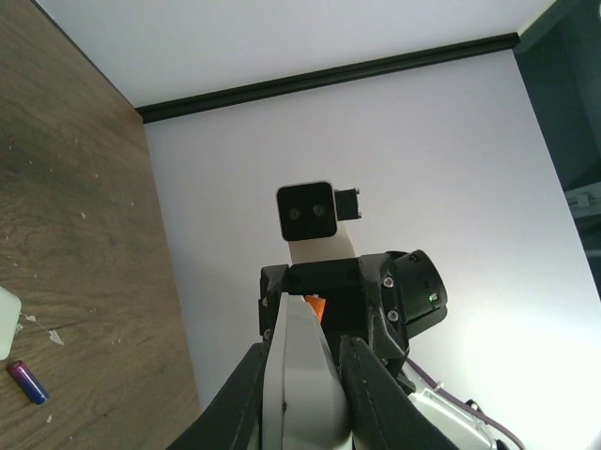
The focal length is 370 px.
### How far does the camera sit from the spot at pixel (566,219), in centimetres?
88.5 centimetres

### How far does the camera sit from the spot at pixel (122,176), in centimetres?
61.6 centimetres

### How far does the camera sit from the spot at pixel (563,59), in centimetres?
227.0 centimetres

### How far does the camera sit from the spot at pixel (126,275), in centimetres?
53.7 centimetres

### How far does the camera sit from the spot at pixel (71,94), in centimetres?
50.2 centimetres

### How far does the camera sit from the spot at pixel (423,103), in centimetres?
90.3 centimetres

